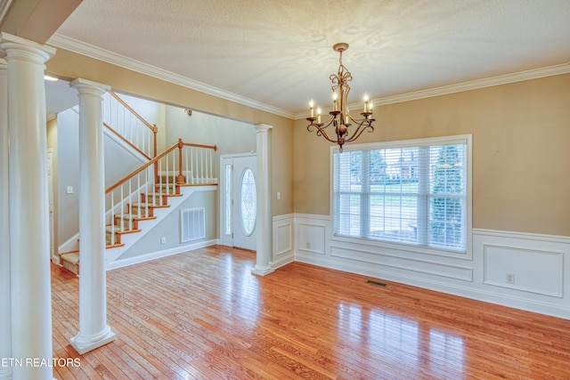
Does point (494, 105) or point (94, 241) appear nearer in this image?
point (94, 241)

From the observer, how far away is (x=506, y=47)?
8.20 ft

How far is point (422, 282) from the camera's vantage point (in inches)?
150

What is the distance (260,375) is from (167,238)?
3985mm

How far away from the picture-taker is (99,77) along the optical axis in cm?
250

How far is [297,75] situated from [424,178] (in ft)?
7.15

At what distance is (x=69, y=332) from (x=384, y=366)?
2959 millimetres

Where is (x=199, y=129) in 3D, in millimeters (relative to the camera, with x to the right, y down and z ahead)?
(-2107, -1485, 6781)

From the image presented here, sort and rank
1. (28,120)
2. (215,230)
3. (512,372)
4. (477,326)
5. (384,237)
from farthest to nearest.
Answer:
(215,230)
(384,237)
(477,326)
(512,372)
(28,120)

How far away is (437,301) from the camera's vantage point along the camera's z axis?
3408mm

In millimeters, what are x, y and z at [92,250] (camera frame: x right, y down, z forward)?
(-1689, 530, 2422)

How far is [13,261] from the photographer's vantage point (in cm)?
179

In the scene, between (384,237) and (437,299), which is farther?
(384,237)

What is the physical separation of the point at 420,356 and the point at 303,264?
2.65 m

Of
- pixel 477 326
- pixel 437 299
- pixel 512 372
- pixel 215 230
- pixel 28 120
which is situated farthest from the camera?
pixel 215 230

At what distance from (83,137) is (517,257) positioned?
4.67 metres

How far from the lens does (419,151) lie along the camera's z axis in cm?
378

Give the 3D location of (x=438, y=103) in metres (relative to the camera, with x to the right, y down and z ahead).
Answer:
(2.03, -1.14, 3.66)

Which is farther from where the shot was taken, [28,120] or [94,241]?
[94,241]

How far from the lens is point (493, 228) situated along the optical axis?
11.0 feet

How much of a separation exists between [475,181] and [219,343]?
3.43 meters

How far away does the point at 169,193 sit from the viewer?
5859mm

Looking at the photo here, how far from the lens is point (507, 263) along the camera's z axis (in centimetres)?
327
